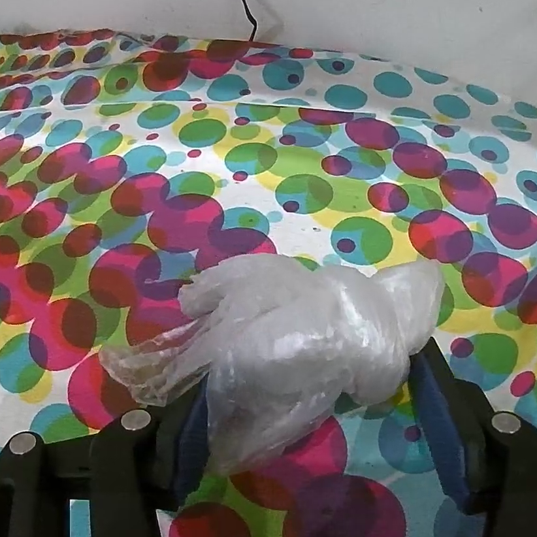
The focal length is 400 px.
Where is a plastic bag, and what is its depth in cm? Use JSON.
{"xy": [281, 336], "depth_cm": 9.6}
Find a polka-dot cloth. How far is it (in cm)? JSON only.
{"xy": [49, 183], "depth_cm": 16.9}
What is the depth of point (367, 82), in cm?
23.4
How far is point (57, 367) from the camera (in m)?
0.114
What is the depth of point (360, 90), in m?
0.229
